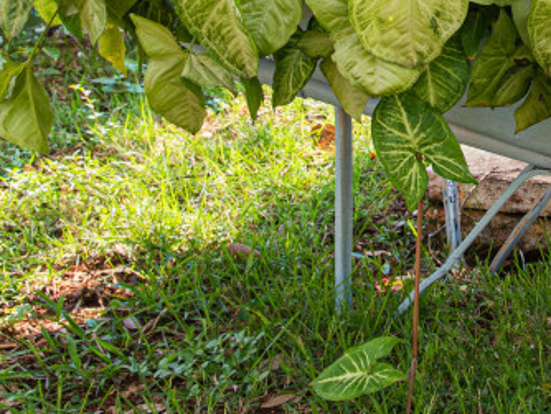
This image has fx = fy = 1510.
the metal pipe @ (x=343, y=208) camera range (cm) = 204
